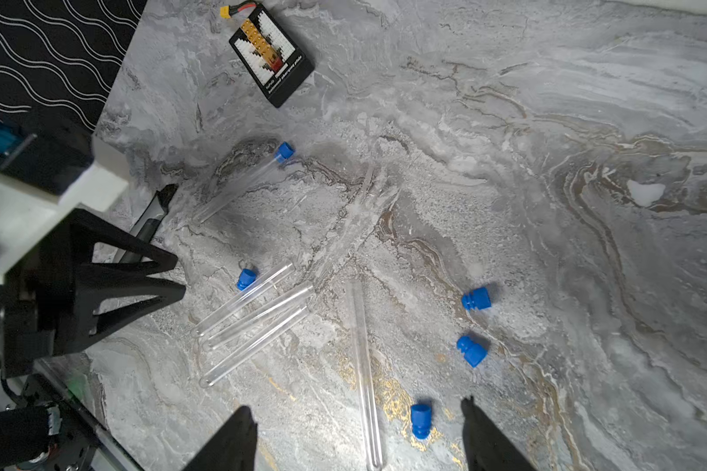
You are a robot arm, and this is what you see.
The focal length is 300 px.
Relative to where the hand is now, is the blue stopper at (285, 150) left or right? left
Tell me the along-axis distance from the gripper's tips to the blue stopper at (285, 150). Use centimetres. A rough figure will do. 30cm
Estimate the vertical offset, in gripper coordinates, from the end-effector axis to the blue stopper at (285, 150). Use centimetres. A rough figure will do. 4cm up
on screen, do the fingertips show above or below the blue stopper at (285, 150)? below
